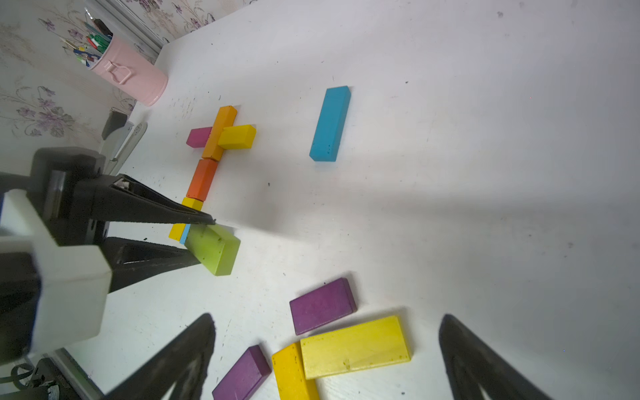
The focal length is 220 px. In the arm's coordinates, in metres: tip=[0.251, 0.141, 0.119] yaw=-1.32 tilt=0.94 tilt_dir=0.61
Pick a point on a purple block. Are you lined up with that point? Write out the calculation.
Purple block: pixel (325, 304)
Spot straight below the gripper: (380, 313)
Error right in the picture ≈ -0.046 m
Error up in the picture ≈ 0.006 m
Picture right, in the arm's axes = (cos(yaw), sin(yaw)) = (cos(-1.32), sin(-1.32)) = (0.248, -0.969)
Picture up, in the arm's axes = (-sin(yaw), cos(yaw)) = (0.969, 0.248)
Move = error right * picture right + error up * picture up = -0.046 * (0.248, -0.969) + 0.006 * (0.969, 0.248) = (-0.006, 0.046) m
New position = tip + move = (0.251, 0.141) + (-0.006, 0.046) = (0.245, 0.187) m
Distance to move = sqrt((-0.006)^2 + 0.046^2) = 0.046 m
Lined up (within 0.02 m)? 0.046 >= 0.02, so no
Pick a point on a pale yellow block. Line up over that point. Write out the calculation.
Pale yellow block: pixel (370, 345)
Spot straight below the gripper: (380, 313)
Error right in the picture ≈ -0.007 m
Error up in the picture ≈ -0.021 m
Picture right, in the arm's axes = (cos(yaw), sin(yaw)) = (cos(-1.32), sin(-1.32)) = (0.248, -0.969)
Picture up, in the arm's axes = (-sin(yaw), cos(yaw)) = (0.969, 0.248)
Move = error right * picture right + error up * picture up = -0.007 * (0.248, -0.969) + (-0.021) * (0.969, 0.248) = (-0.022, 0.002) m
New position = tip + move = (0.251, 0.141) + (-0.022, 0.002) = (0.229, 0.143) m
Distance to move = sqrt((-0.022)^2 + 0.002^2) = 0.022 m
Already lined up (within 0.02 m)? 0.022 >= 0.02, so no
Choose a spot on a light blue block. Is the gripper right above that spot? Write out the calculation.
Light blue block: pixel (325, 145)
Spot straight below the gripper: (380, 313)
Error right in the picture ≈ -0.044 m
Error up in the picture ≈ 0.160 m
Picture right, in the arm's axes = (cos(yaw), sin(yaw)) = (cos(-1.32), sin(-1.32)) = (0.248, -0.969)
Picture up, in the arm's axes = (-sin(yaw), cos(yaw)) = (0.969, 0.248)
Move = error right * picture right + error up * picture up = -0.044 * (0.248, -0.969) + 0.160 * (0.969, 0.248) = (0.144, 0.082) m
New position = tip + move = (0.251, 0.141) + (0.144, 0.082) = (0.395, 0.223) m
Distance to move = sqrt(0.144^2 + 0.082^2) = 0.166 m
Lined up (within 0.02 m)? 0.166 >= 0.02, so no
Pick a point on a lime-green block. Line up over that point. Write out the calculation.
Lime-green block: pixel (212, 243)
Spot straight below the gripper: (380, 313)
Error right in the picture ≈ -0.125 m
Error up in the picture ≈ 0.051 m
Picture right, in the arm's axes = (cos(yaw), sin(yaw)) = (cos(-1.32), sin(-1.32)) = (0.248, -0.969)
Picture up, in the arm's axes = (-sin(yaw), cos(yaw)) = (0.969, 0.248)
Move = error right * picture right + error up * picture up = -0.125 * (0.248, -0.969) + 0.051 * (0.969, 0.248) = (0.018, 0.134) m
New position = tip + move = (0.251, 0.141) + (0.018, 0.134) = (0.269, 0.275) m
Distance to move = sqrt(0.018^2 + 0.134^2) = 0.135 m
Already lined up (within 0.02 m)? 0.135 >= 0.02, so no
